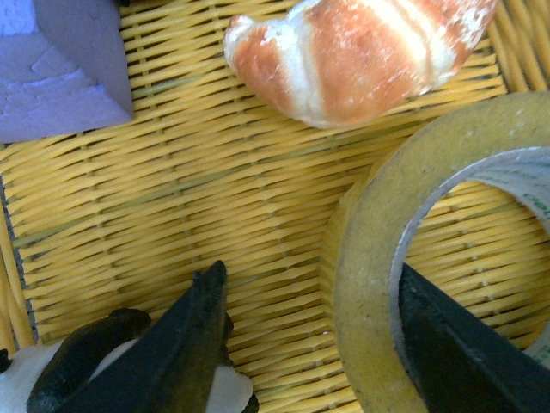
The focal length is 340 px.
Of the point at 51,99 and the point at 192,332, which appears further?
the point at 51,99

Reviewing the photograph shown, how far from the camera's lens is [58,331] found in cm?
13.5

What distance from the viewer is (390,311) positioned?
0.088 metres

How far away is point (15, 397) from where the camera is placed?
9.5 cm

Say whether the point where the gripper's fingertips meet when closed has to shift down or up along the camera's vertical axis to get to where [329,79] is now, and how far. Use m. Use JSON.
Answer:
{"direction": "up", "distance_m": 0.060}

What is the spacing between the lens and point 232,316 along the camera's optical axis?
13.7 cm

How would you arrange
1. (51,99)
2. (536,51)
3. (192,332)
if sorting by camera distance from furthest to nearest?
1. (536,51)
2. (51,99)
3. (192,332)

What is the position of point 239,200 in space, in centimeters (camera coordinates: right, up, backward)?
(-1.4, 0.4, -14.0)

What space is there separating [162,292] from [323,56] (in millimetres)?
105

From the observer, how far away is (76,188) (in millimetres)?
139

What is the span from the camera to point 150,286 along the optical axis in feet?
0.449

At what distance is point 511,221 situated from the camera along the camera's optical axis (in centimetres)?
13.8

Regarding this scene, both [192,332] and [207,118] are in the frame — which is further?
[207,118]

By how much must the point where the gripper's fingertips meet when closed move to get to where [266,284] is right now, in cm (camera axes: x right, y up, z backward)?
(-1.3, -1.1, -3.7)

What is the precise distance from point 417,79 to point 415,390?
0.091 m

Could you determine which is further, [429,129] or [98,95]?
[98,95]

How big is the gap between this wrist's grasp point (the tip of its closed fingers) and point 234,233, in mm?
47

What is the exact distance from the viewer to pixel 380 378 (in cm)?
8.6

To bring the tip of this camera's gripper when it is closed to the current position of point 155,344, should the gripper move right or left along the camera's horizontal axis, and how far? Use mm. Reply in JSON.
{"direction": "left", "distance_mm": 34}

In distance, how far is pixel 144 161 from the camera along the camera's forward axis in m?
0.143

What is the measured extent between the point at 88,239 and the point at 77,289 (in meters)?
0.021

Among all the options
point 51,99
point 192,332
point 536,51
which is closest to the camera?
point 192,332

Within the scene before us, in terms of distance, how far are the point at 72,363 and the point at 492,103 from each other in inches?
5.33

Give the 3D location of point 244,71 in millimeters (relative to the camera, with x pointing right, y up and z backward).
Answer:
(-10, 47, -116)

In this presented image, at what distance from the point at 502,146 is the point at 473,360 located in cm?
5.6

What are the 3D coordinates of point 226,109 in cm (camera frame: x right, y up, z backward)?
(-2.0, 4.2, -14.2)

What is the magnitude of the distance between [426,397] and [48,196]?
0.497 ft
